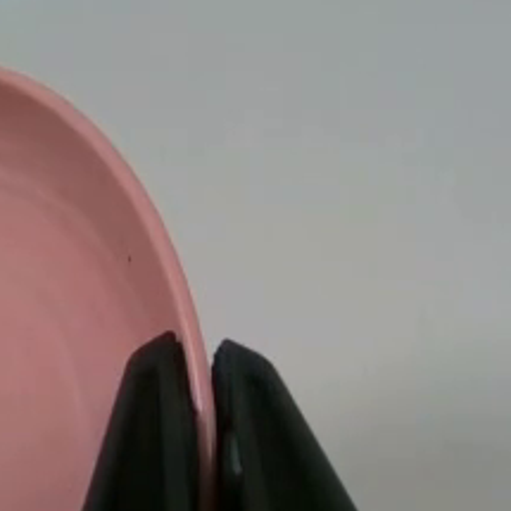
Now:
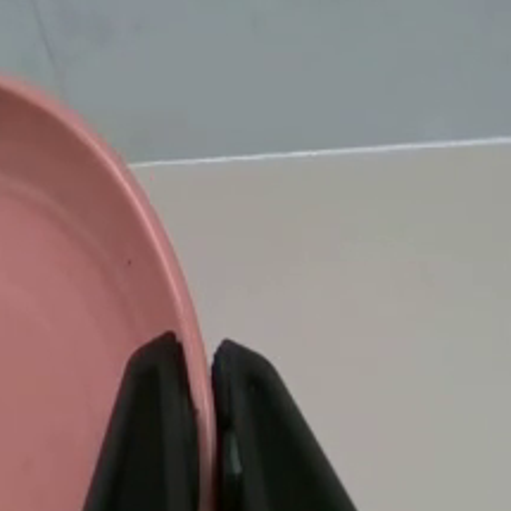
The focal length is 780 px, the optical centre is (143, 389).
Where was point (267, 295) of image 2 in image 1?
[127, 148]
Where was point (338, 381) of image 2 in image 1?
[212, 247]
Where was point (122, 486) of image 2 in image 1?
on the gripper
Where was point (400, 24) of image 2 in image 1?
out of view
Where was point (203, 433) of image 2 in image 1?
on the gripper
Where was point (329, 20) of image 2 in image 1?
out of view
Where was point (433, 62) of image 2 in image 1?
out of view
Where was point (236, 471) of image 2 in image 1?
on the gripper
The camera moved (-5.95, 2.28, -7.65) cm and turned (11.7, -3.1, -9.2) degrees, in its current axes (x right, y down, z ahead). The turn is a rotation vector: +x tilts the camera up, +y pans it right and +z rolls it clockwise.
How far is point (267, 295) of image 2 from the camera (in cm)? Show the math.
In image 1: (127, 148)
Lens distortion: small
Corrected for the turn = (127, 148) rotated by (-11.7, 3.1, 9.2) degrees = (194, 317)
Parallax in x = 194 - 267 = -73 px
Pixels from centre = 194 - 143 = 51 px
Depth = (focal length * move right - pixels from centre * move ahead) / parallax = (780 * (-5.95) - 51 * (-7.65)) / (-73) = (-4641 - (-390.15)) / (-73) = -4250.85 / (-73) = 58.2 cm
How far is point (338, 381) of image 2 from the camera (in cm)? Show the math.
In image 1: (212, 247)
Lens distortion: small
Corrected for the turn = (212, 247) rotated by (-11.7, 3.1, 9.2) degrees = (262, 423)
Parallax in x = 262 - 338 = -76 px
Pixels from centre = 262 - 143 = 119 px
Depth = (focal length * move right - pixels from centre * move ahead) / parallax = (780 * (-5.95) - 119 * (-7.65)) / (-76) = (-4641 - (-910.35)) / (-76) = -3730.65 / (-76) = 49.1 cm
